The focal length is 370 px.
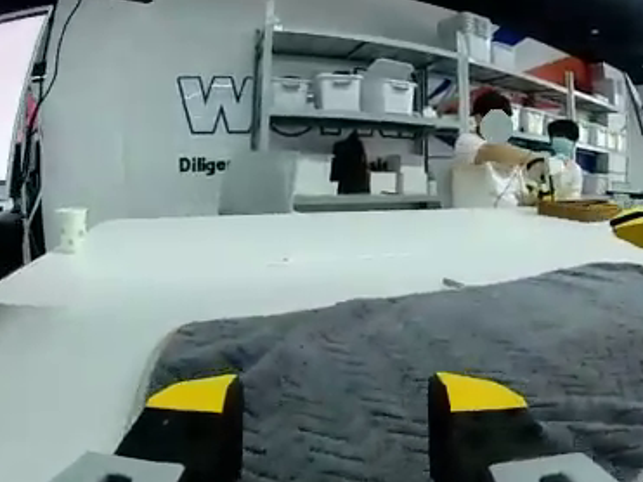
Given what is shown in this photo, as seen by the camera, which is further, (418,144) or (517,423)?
(418,144)

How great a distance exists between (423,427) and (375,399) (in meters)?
0.04

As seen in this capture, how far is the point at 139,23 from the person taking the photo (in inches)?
86.95

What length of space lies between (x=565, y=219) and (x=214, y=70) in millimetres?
2603

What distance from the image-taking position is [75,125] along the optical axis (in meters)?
2.15

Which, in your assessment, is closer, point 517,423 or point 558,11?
point 517,423

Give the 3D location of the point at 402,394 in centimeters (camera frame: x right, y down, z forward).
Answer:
(5.5, 10.6, 23.1)

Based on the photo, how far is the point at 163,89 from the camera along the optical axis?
97.50 inches

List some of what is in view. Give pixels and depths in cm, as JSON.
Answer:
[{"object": "grey towel", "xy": [467, 359], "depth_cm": 27.2}, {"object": "paper cup", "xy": [70, 229], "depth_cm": 59.9}]

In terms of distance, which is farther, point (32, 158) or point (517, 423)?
point (32, 158)

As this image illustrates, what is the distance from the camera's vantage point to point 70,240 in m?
0.60

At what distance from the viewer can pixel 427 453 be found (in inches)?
6.75

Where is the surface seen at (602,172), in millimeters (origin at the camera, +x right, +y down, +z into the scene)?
(3619, -823, 3651)

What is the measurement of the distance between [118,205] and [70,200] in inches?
15.88

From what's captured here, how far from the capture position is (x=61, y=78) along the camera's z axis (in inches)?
79.89

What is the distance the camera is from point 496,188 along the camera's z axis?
1.59 meters

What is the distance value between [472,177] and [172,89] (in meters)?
2.24

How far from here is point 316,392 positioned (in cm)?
23.6
